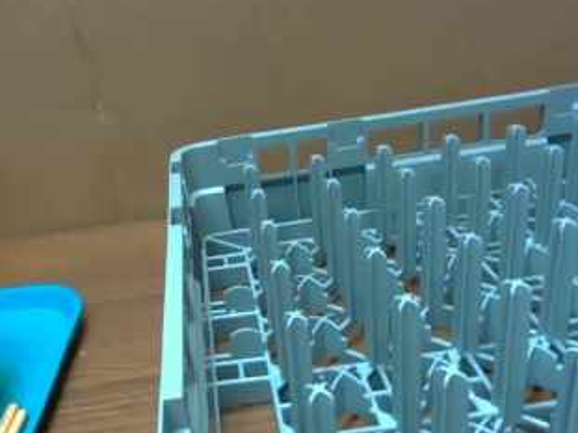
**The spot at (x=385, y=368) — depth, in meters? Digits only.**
0.362

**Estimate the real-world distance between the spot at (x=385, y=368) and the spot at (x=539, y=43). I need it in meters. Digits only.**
0.381

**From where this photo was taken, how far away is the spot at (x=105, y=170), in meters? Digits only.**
0.610

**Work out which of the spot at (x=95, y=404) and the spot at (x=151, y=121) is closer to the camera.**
spot at (x=95, y=404)

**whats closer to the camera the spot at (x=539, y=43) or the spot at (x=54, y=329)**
spot at (x=54, y=329)

